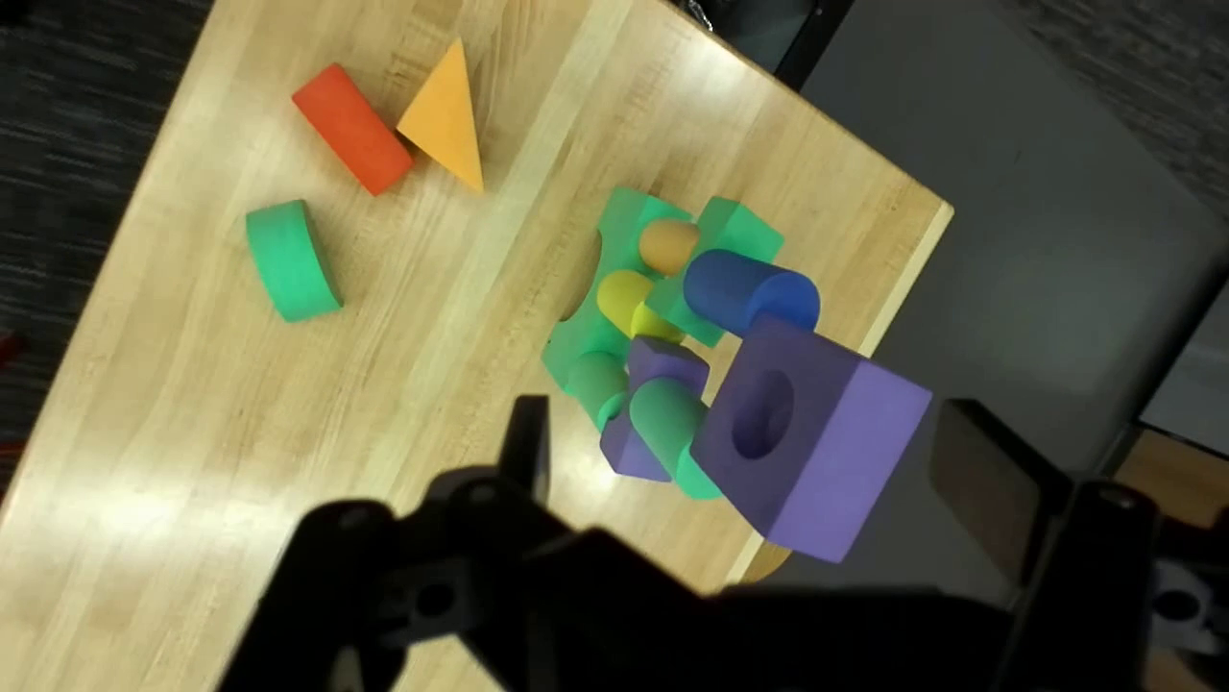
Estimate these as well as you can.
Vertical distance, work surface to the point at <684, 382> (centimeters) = 20.0
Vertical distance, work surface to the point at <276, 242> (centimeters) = 3.6
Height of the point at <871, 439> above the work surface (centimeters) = 34.3
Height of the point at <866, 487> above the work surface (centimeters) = 34.3
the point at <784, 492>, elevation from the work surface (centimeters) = 33.9
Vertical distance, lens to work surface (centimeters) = 53.7
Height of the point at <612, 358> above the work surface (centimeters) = 10.3
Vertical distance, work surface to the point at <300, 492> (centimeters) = 0.0
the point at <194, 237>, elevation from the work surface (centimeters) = 0.0
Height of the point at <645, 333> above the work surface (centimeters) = 16.2
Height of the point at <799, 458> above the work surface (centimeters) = 33.7
